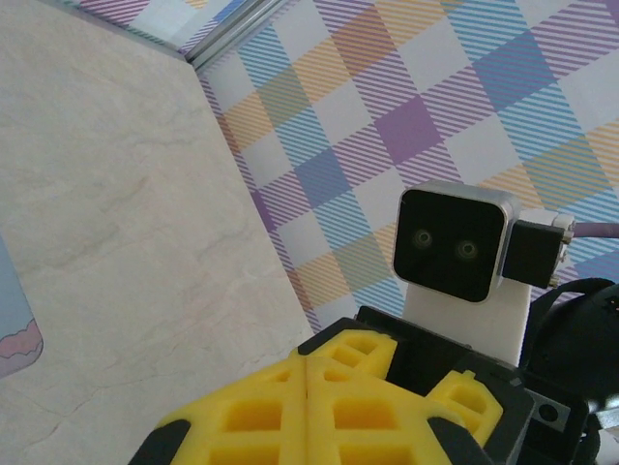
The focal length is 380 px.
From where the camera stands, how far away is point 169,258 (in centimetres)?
47.5

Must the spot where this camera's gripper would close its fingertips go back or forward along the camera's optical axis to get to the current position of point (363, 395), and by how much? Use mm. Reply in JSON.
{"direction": "back", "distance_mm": 23}

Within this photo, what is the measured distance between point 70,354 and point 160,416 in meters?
0.109

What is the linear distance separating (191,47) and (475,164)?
583 millimetres

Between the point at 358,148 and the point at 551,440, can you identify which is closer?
the point at 551,440

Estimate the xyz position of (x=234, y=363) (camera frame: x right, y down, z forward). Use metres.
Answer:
(-0.090, 0.169, 0.493)

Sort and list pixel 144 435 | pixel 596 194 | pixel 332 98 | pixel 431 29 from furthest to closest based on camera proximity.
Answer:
pixel 332 98 > pixel 431 29 > pixel 596 194 > pixel 144 435

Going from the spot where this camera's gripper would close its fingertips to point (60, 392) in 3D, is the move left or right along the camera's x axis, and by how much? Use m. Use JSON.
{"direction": "left", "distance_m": 0.202}

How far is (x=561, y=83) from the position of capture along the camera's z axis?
567 millimetres

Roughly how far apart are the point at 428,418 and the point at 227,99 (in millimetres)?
805

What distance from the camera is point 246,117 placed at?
77.4cm

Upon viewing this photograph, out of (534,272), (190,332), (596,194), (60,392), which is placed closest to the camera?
(534,272)

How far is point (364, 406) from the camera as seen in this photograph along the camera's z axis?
0.070 m

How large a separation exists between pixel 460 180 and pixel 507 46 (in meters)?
0.215

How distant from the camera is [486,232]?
0.143 meters

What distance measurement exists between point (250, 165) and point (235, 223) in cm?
19.4

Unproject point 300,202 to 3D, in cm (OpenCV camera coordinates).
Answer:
(-0.7, -6.1, 75.0)

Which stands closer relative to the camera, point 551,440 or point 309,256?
point 551,440

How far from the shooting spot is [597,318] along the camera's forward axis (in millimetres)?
193

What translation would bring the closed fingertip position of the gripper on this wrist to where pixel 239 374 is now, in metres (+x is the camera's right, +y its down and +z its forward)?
(-0.085, 0.147, 0.400)

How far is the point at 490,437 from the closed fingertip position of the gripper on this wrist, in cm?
5.7

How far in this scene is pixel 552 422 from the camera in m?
0.142

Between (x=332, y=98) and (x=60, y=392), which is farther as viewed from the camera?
(x=332, y=98)

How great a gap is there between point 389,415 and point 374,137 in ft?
2.150

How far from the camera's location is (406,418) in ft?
0.205

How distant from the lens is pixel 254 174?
0.781 m

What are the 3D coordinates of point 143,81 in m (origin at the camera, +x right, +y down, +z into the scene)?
(-0.247, -0.234, 0.581)
